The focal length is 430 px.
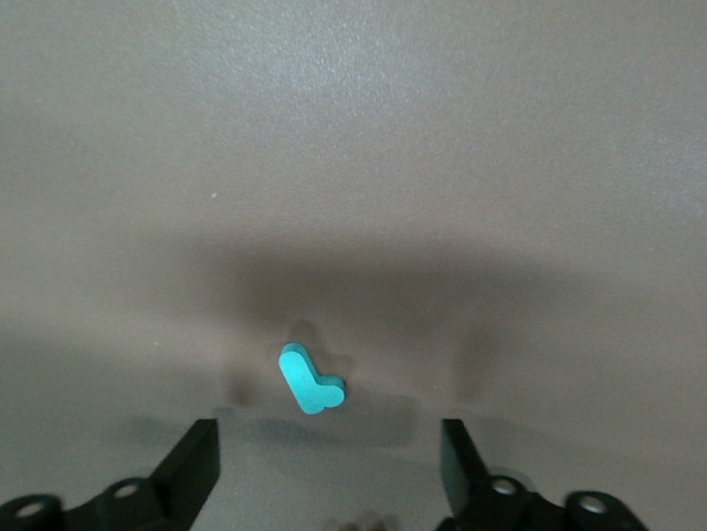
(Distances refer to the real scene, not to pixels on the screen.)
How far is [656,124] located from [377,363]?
122 mm

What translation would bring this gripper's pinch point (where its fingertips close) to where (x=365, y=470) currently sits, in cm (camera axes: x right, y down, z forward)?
(1.4, 1.6, 0.2)

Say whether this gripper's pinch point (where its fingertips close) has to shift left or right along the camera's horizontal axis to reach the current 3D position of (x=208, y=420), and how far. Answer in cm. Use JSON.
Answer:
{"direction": "left", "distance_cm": 4.2}

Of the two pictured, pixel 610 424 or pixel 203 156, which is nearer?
pixel 203 156

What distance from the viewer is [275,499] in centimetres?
16.8

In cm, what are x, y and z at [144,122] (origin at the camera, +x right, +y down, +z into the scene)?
(-6.7, -4.7, 13.5)

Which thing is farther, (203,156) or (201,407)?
(201,407)

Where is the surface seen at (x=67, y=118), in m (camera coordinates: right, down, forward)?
(-0.091, -0.048, 0.134)

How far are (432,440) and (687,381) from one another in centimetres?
9.8

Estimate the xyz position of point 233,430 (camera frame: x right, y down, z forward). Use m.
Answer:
(-0.047, 0.061, 0.161)

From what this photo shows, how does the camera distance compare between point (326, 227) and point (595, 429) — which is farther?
point (595, 429)

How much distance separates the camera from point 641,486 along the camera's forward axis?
17.0cm

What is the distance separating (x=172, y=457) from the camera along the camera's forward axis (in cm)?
12.5

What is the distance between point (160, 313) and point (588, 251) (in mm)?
151

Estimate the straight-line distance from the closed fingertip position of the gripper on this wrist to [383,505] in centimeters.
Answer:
3.8

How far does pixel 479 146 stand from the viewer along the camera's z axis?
5.45 inches

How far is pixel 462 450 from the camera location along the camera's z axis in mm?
127

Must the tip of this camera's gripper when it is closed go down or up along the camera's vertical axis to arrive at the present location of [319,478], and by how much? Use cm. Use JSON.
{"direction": "down", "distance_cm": 1.9}

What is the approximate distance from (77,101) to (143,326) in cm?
7.6

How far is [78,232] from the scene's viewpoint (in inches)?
5.61

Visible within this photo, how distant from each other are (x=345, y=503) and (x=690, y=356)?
143mm

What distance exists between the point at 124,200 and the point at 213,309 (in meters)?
0.046

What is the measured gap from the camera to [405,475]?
0.167 m

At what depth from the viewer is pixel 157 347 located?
0.153m

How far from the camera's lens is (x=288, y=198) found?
0.464ft
